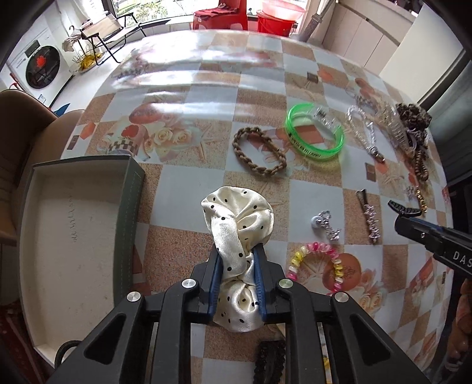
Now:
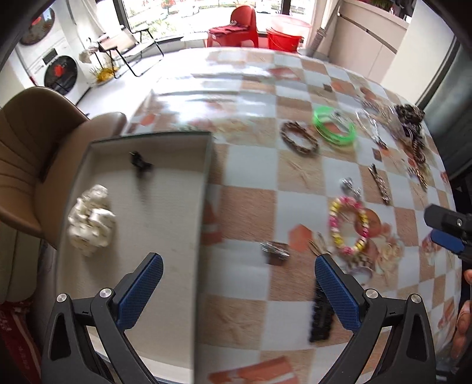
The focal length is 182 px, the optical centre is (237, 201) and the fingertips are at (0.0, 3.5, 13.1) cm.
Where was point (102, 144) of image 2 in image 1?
[40, 167]
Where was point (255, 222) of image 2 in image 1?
[185, 276]
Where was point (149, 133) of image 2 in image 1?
[72, 158]
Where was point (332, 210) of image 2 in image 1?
[292, 264]
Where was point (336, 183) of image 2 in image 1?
[305, 221]
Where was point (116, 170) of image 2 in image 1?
[54, 197]
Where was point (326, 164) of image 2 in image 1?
[294, 192]
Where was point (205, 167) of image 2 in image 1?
[121, 203]
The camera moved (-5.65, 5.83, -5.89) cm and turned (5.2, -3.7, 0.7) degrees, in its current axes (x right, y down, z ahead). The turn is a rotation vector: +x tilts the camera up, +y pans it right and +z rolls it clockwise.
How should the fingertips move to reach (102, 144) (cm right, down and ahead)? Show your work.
In image 1: (40, 167)
Lens distortion: significant, but it mostly cancels in the depth
With the camera's turn undone = (40, 167) rotated by (-5.2, 3.7, -0.7) degrees = (66, 188)
Disparity in y = 188 − 144 = 44 px
Pixels from centre = 188 − 201 = -13 px
Depth = (focal length × move down − pixels from centre × move ahead) ÷ disparity = (182 × 5.83 − (-13) × (-5.89)) ÷ 44 = (1061.06 − 76.57) ÷ 44 = 984.49 ÷ 44 = 22.4 cm
Right of the camera ≈ -22.0 cm
Down from the camera ≈ -9.2 cm
Offset = (right, down, depth) − fingertips = (-22.0, -9.2, 22.4) − (0.0, 3.5, 13.1) = (-22.0, -12.7, 9.3) cm
Would closing now pinch that exact spot? no
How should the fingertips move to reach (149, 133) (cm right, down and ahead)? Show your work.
In image 1: (72, 158)
Lens distortion: too large to triangulate
Estimated depth ≈ 21.3 cm
Right of the camera ≈ -12.0 cm
Down from the camera ≈ -9.2 cm
Offset = (right, down, depth) − fingertips = (-12.0, -9.2, 21.3) − (0.0, 3.5, 13.1) = (-12.0, -12.7, 8.2) cm
Would closing now pinch that exact spot? no
